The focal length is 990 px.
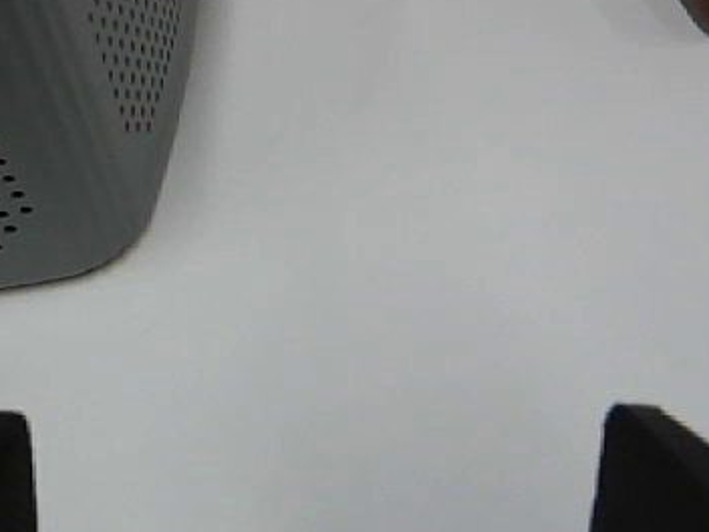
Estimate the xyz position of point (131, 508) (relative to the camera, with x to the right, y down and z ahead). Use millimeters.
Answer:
(-86, 93, 385)

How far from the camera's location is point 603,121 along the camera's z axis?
19.30 inches

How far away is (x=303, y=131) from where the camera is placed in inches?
19.74

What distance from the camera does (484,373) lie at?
41.1 centimetres

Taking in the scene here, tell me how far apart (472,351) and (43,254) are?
7.13 inches

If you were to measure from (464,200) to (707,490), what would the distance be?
37.3cm

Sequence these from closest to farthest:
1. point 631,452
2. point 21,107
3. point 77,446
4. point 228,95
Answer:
point 631,452
point 21,107
point 77,446
point 228,95

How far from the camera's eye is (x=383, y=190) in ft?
1.556

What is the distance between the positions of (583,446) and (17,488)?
307 mm

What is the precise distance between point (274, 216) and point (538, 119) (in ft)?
0.461

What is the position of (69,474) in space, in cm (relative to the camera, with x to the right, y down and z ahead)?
(-11.3, 8.2, 39.5)

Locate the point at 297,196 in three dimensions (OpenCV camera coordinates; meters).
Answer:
(-0.028, -0.033, 0.476)

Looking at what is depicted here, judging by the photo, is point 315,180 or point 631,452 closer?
point 631,452

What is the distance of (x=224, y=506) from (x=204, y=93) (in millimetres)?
233

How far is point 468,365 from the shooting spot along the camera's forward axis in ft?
1.357

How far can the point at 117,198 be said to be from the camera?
0.392 metres

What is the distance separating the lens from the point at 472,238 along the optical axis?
17.82 inches

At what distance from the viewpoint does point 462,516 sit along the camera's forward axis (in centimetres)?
37.5

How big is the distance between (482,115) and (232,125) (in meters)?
0.127

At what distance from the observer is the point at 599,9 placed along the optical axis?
542 millimetres

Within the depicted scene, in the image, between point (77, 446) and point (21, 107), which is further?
point (77, 446)

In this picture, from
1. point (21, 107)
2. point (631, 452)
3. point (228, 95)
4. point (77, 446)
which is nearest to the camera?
point (631, 452)

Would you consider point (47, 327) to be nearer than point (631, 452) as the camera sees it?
No
